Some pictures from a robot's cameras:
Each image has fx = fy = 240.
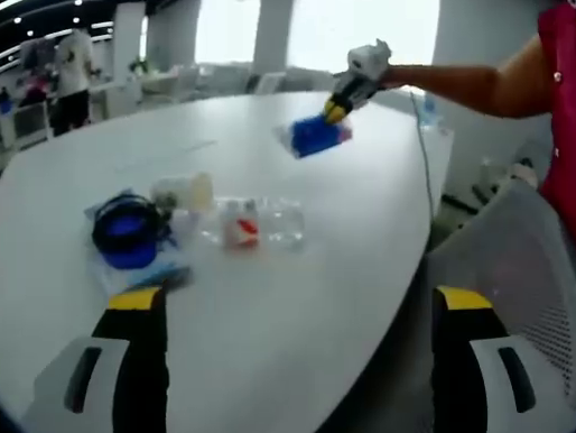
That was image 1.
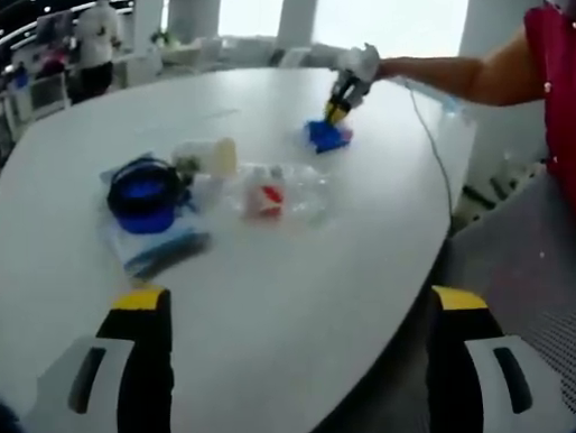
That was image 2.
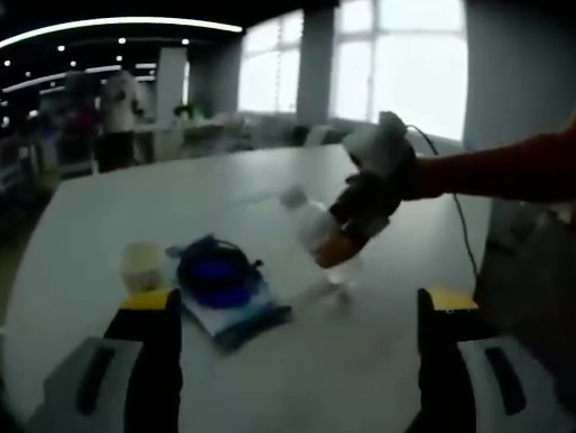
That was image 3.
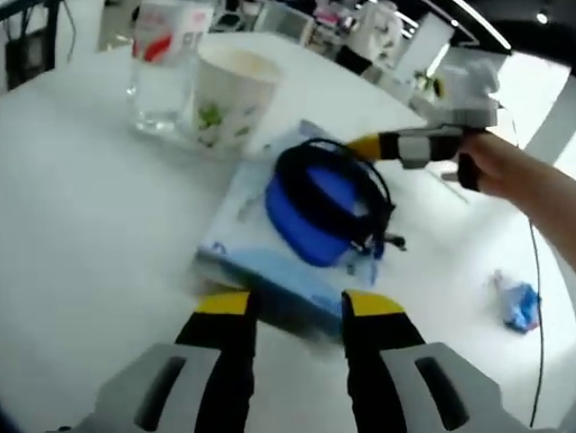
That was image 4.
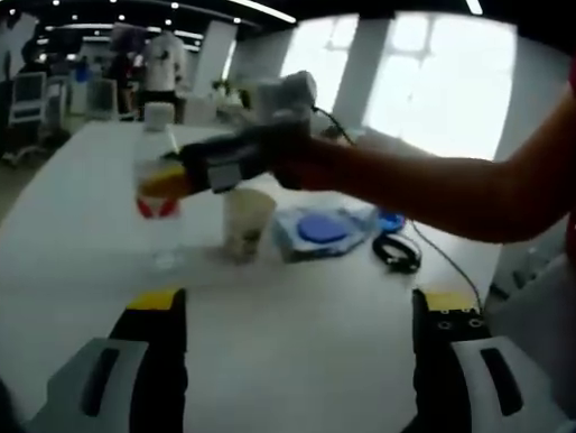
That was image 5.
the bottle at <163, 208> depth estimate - 8.5 in
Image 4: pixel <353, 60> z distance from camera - 81.4 in
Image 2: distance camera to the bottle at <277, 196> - 11.1 in
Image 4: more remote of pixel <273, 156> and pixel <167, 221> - pixel <273, 156>
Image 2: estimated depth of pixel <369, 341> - 7.6 in
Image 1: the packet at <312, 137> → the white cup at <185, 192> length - 9.4 in
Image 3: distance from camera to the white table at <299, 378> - 8.3 in
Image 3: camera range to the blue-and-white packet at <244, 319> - 10.1 in
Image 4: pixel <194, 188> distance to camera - 6.3 in
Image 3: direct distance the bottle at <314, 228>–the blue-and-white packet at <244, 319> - 5.4 in
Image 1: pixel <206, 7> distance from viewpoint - 113.7 in
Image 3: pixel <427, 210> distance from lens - 25.5 in
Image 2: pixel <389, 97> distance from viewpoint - 40.7 in
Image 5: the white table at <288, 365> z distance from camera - 7.6 in
